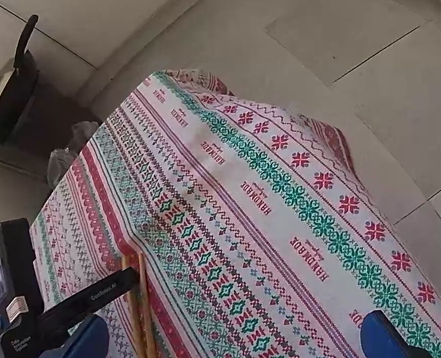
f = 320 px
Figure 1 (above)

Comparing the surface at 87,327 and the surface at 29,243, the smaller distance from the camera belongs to the surface at 87,327.
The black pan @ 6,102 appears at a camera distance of 690 mm.
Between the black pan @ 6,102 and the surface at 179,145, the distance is 670 mm.
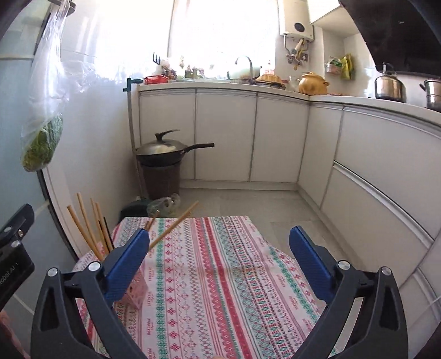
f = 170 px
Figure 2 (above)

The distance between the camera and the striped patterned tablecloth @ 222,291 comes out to 334 mm.
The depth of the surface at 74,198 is 486 mm.
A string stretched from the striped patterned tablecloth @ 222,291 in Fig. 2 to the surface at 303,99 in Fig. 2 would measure 1222 mm.
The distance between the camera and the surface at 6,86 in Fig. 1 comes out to 668 mm.
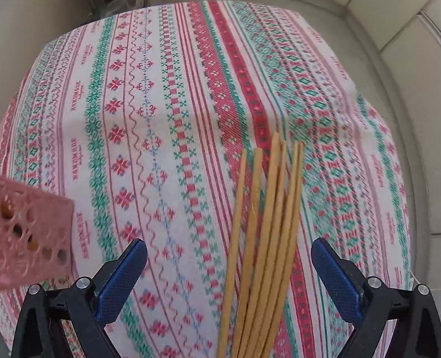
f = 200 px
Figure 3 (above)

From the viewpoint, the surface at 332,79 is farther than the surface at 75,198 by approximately 47 mm.
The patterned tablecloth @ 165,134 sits 163 mm from the camera.
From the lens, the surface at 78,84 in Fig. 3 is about 164 mm away.
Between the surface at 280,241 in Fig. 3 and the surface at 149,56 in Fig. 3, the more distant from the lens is the surface at 149,56 in Fig. 3.
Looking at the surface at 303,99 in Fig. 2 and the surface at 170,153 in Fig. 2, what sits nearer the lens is the surface at 170,153 in Fig. 2.
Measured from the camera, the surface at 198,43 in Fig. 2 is 1395 mm away.
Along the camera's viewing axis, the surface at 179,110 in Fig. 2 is 1068 mm out.
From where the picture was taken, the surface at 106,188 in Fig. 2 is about 735 mm away.
